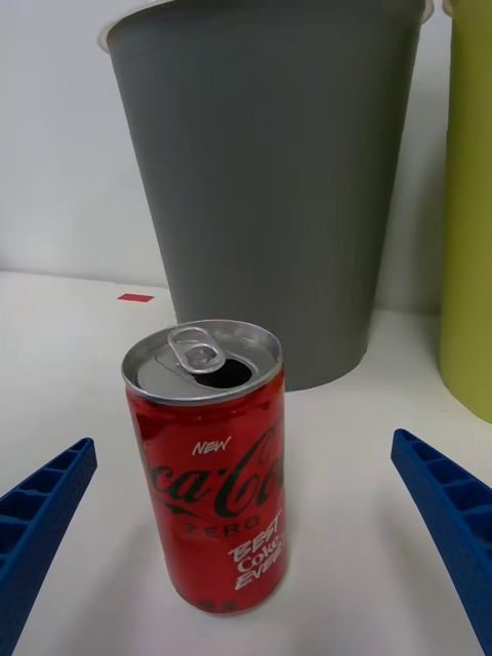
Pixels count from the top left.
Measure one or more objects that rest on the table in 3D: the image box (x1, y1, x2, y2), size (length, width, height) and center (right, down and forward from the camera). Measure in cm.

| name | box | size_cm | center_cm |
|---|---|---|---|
| red soda can | [122, 321, 287, 614] | [4.8, 4.7, 10.5] | [-1.1, 5.7, 15.2] |

